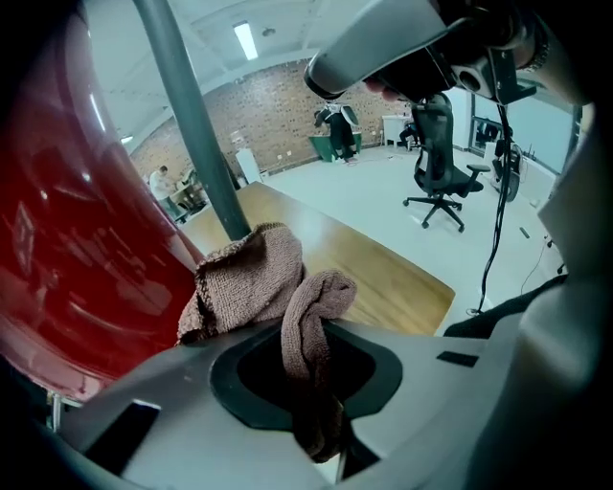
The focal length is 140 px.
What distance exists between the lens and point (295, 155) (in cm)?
323.7

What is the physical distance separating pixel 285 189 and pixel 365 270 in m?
2.524

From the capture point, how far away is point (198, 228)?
23.16 inches

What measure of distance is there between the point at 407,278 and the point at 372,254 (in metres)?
0.077

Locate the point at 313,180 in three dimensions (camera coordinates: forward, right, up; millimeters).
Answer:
(2496, 213, 1055)

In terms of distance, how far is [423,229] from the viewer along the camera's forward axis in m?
1.094

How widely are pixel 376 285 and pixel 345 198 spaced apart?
5.781 ft

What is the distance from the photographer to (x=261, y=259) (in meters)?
0.101

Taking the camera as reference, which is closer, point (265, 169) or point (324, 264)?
point (324, 264)

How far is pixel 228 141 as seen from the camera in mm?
2765

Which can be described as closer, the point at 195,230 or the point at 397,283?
the point at 397,283

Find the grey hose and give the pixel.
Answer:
(191, 125)

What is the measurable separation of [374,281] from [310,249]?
0.482ft

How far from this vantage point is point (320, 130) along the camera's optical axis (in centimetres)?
293.5

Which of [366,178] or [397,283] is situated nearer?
[397,283]

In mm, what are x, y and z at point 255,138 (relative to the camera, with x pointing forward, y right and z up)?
(2851, -1067, 2314)

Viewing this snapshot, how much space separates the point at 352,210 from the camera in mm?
1590

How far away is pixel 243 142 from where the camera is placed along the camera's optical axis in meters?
2.714

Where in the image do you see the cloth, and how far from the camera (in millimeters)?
[258,278], 96 millimeters
